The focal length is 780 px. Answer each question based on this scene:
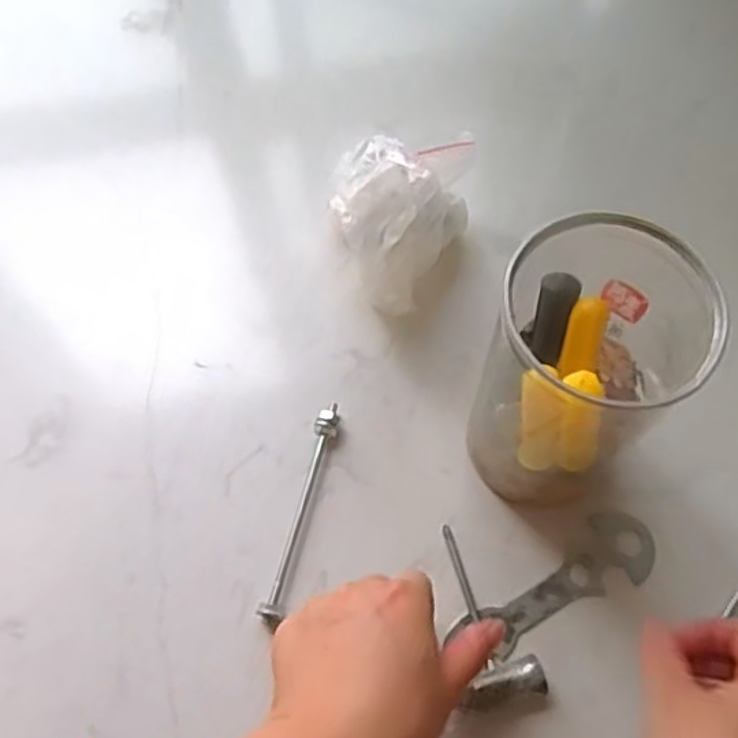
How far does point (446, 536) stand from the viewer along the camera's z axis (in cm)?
44.1

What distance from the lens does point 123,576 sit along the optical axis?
0.436 metres

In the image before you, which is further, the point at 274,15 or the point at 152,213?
the point at 274,15

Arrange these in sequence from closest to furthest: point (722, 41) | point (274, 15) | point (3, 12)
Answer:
point (722, 41) < point (3, 12) < point (274, 15)

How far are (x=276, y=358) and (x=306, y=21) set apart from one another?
117.9 centimetres

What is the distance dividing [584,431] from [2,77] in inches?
41.13

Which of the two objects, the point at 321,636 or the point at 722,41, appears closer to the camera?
the point at 321,636

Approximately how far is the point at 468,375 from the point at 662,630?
18.2cm

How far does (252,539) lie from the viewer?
1.441ft

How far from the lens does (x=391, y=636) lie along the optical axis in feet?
1.065

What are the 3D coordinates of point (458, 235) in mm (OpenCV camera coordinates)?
(57, -85, 499)

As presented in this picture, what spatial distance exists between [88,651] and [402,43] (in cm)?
140.7

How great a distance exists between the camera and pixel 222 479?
45.7 cm

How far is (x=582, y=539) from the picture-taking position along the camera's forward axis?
43.9 cm

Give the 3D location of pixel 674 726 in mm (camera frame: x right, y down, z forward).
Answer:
(122, 143, 312)

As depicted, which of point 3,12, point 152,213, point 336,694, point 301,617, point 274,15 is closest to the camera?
point 336,694

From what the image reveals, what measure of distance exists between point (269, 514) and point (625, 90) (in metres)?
0.393

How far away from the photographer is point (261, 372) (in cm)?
48.8

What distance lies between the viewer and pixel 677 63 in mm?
569

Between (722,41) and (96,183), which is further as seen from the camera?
(96,183)

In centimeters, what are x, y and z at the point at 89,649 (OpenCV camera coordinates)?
(-15.1, 15.2, 42.1)

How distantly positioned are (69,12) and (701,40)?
873 millimetres

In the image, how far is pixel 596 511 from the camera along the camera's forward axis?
1.466 ft
